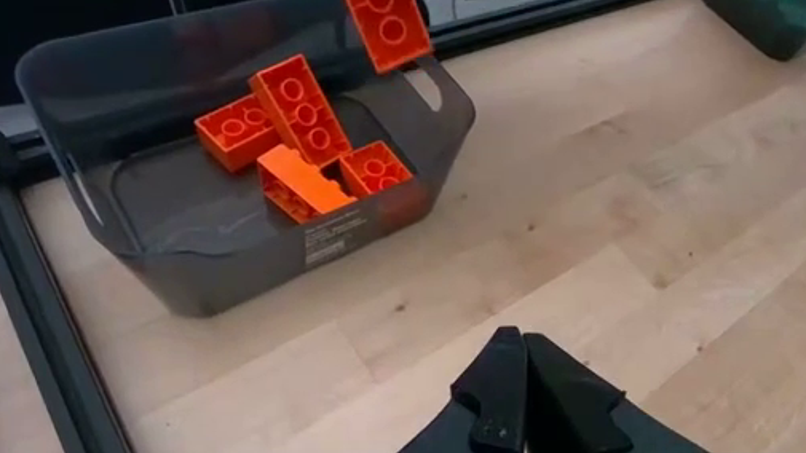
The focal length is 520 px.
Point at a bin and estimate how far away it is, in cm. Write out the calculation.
Position in the image: (118, 85)
Endpoints: (207, 12), (322, 263)
Apparent span = √((322 − 207)² + (263 − 12)²) = 276 px
True span ≈ 15.6 cm
Depth = focal length × true span ÷ apparent span = 520 × 15.6 ÷ 276 = 29.4 cm
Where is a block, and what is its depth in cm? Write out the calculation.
Position in the image: (284, 85)
Endpoints: (276, 127), (327, 99)
Apparent span = √((327 − 276)² + (127 − 99)²) = 58 px
True span ≈ 3.7 cm
Depth = focal length × true span ÷ apparent span = 520 × 3.7 ÷ 58 = 33.2 cm
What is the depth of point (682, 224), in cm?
39.9
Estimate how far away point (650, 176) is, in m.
0.418
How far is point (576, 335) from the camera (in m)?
0.330
